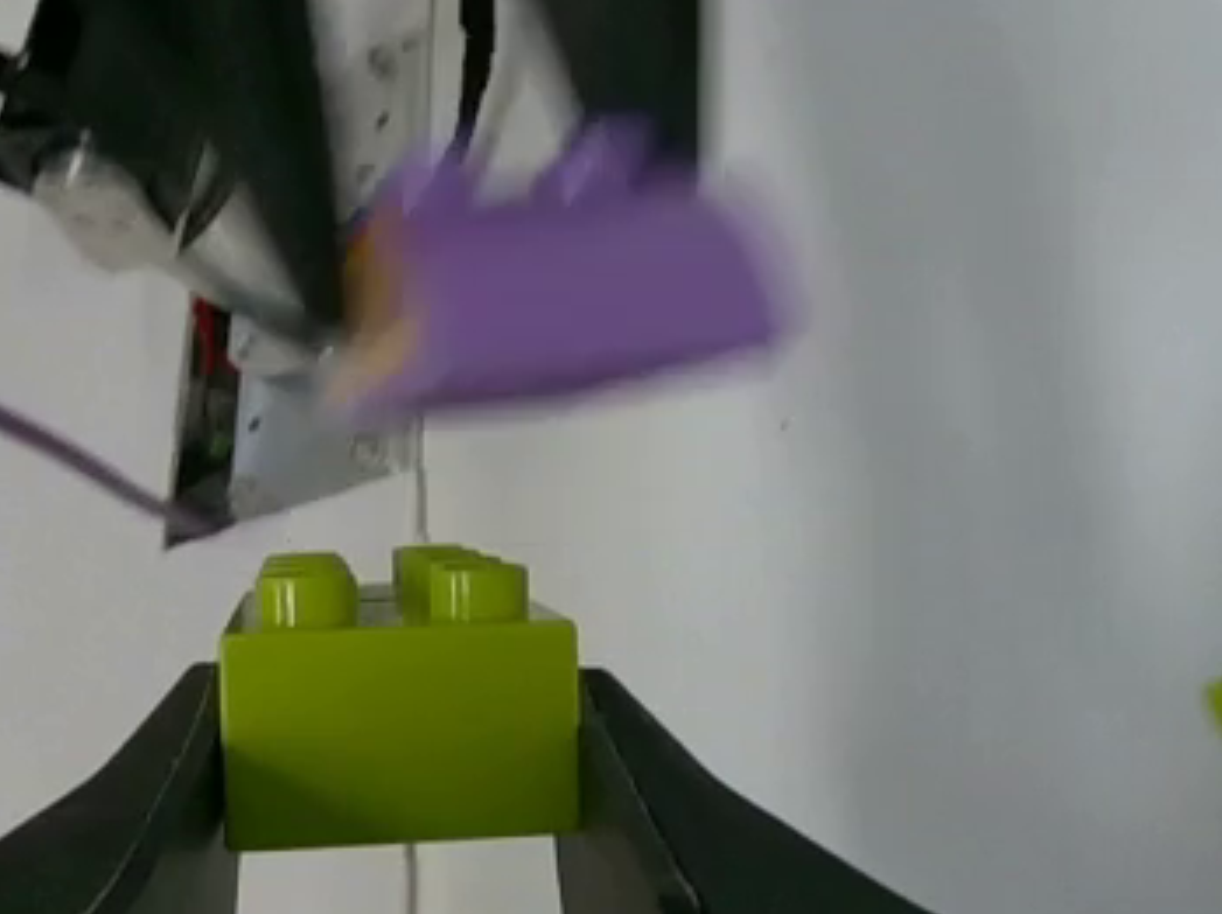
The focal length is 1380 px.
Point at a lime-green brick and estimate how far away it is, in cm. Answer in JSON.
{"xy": [407, 712], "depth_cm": 12.0}
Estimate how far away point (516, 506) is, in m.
0.454
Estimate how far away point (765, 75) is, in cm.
45.0
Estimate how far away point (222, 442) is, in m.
0.546
